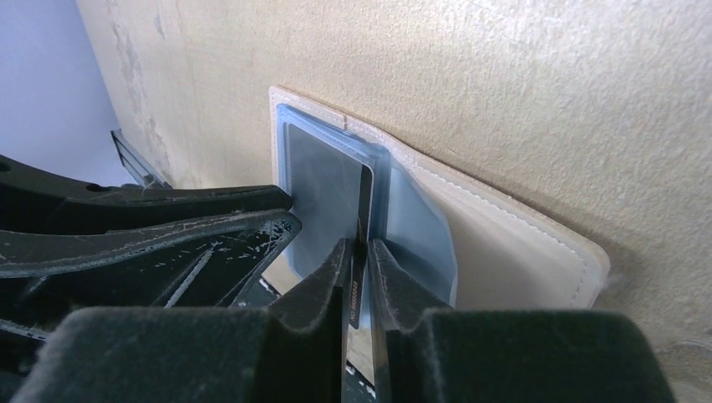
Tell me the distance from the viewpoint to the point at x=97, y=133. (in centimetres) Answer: 59.6
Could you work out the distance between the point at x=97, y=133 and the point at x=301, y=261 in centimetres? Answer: 58.7
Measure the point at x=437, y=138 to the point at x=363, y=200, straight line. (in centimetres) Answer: 4.1
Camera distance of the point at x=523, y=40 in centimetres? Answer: 8.7
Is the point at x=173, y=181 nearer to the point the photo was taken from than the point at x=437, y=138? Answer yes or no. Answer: No.
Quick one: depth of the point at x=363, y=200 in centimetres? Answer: 14.4
